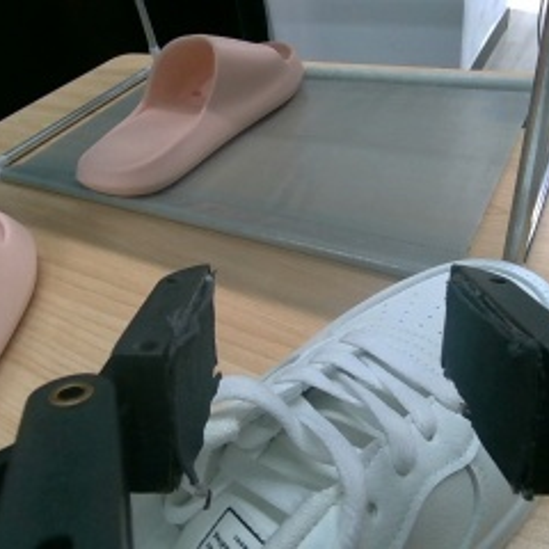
From the image, estimate how long the pink slipper at (223, 78) really is.
A. 0.315 m
B. 0.206 m
Answer: B. 0.206 m
the depth at the pink slipper at (223, 78)?
A. 0.634 m
B. 0.413 m
C. 1.494 m
D. 0.974 m
Answer: B. 0.413 m
